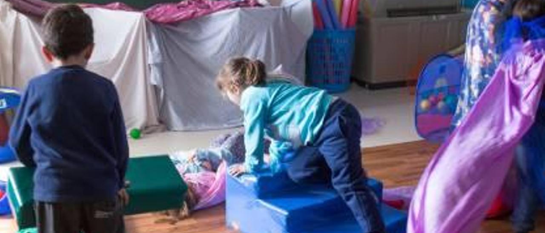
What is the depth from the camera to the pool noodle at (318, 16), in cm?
452.7
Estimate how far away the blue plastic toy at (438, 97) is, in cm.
277.7
